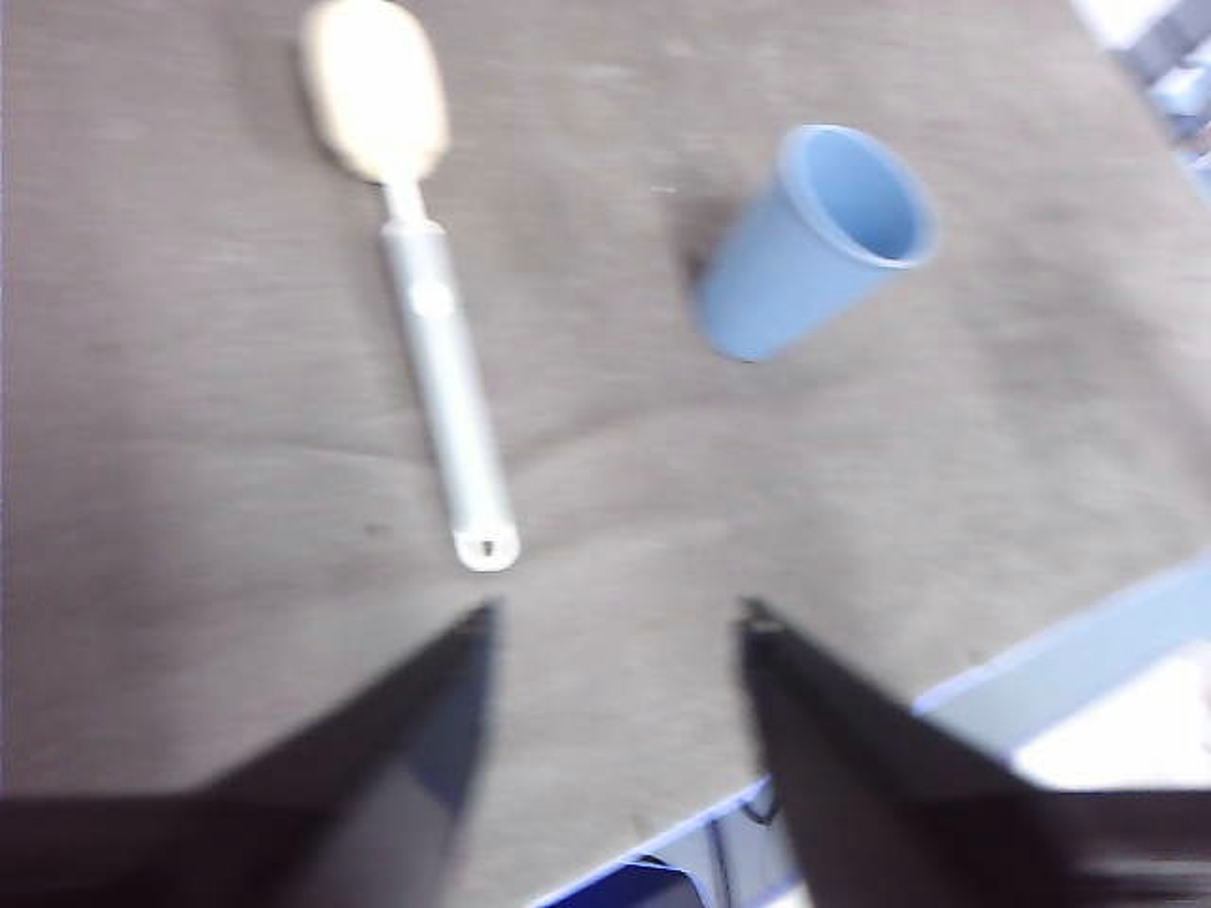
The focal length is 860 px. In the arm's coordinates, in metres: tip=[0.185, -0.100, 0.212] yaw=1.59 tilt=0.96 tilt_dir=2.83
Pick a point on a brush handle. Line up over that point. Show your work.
Brush handle: at (436, 322)
Going straight down, the gripper lands at: (370, 814)
Offset right in the picture ≈ -0.004 m
Offset up in the picture ≈ 0.193 m
Picture right, in the arm's axes = (cos(yaw), sin(yaw)) = (cos(1.59), sin(1.59)) = (-0.019, 1.000)
Picture up, in the arm's axes = (-sin(yaw), cos(yaw)) = (-1.000, -0.019)
Move = offset right × picture right + offset up × picture up = -0.004 × (-0.019, 1.000) + 0.193 × (-1.000, -0.019) = (-0.193, -0.008) m
New position = tip + move = (0.185, -0.100) + (-0.193, -0.008) = (-0.008, -0.108) m
Length of the move = √((-0.193)² + (-0.008)²) = 0.193 m
Lined up already (within 0.02 m)? 0.193 ≥ 0.02, so no
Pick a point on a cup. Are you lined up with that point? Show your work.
Cup: at (825, 263)
Going straight down, the gripper lands at: (370, 814)
Offset right in the picture ≈ 0.156 m
Offset up in the picture ≈ 0.231 m
Picture right, in the arm's axes = (cos(yaw), sin(yaw)) = (cos(1.59), sin(1.59)) = (-0.019, 1.000)
Picture up, in the arm's axes = (-sin(yaw), cos(yaw)) = (-1.000, -0.019)
Move = offset right × picture right + offset up × picture up = 0.156 × (-0.019, 1.000) + 0.231 × (-1.000, -0.019) = (-0.234, 0.152) m
New position = tip + move = (0.185, -0.100) + (-0.234, 0.152) = (-0.049, 0.052) m
Length of the move = √((-0.234)² + 0.152²) = 0.279 m
Lined up (within 0.02 m)? 0.279 ≥ 0.02, so no
